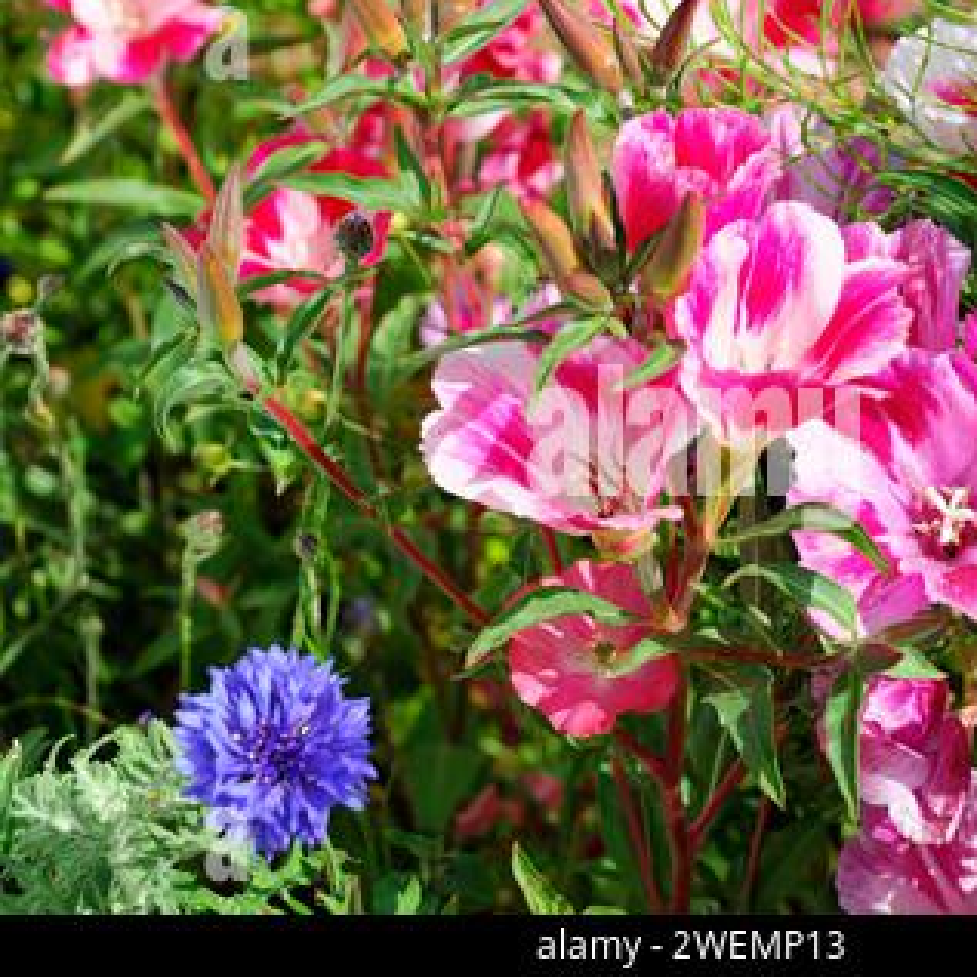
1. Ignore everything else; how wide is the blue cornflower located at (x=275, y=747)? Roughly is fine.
4 centimeters
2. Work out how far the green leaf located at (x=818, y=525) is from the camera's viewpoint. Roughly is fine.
63 centimeters
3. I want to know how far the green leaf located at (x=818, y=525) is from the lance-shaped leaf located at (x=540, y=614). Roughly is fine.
5 centimeters
